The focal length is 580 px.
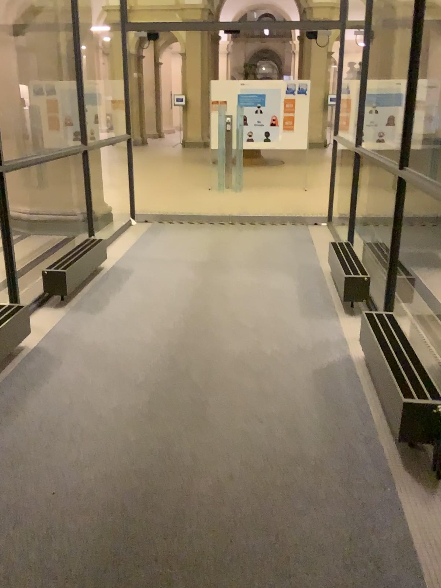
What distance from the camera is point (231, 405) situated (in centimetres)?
319

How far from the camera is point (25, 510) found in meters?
2.35

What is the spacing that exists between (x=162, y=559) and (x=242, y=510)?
402mm

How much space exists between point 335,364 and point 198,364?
0.87m

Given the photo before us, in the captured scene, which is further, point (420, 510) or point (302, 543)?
point (420, 510)

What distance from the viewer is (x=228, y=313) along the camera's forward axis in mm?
4536

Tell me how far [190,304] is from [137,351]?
93 cm

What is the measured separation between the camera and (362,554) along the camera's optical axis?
7.00 feet

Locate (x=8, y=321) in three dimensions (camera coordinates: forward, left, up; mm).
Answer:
(3595, 1308, -168)

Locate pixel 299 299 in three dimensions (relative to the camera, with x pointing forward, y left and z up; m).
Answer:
(4.83, -0.66, -0.04)

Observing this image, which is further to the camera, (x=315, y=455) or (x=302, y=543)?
(x=315, y=455)

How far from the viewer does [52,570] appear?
6.72ft

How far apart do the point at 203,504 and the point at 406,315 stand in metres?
2.00

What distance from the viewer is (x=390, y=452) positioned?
2.75 meters

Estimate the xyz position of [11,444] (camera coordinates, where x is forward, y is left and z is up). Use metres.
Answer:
(2.80, 1.00, -0.72)

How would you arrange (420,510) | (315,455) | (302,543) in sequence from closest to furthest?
1. (302,543)
2. (420,510)
3. (315,455)

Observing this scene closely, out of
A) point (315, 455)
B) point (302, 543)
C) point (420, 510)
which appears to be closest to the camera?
point (302, 543)

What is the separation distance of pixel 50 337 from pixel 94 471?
164 centimetres

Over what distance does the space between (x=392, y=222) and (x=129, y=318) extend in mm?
2027

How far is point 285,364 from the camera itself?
3687 millimetres

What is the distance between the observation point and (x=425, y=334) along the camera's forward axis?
138 inches

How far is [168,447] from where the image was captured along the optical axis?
9.18 ft
